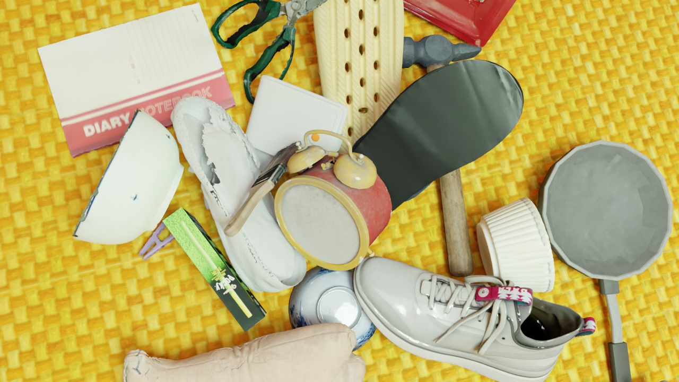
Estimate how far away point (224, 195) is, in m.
0.53
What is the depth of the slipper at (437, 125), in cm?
57.4
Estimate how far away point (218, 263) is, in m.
0.54
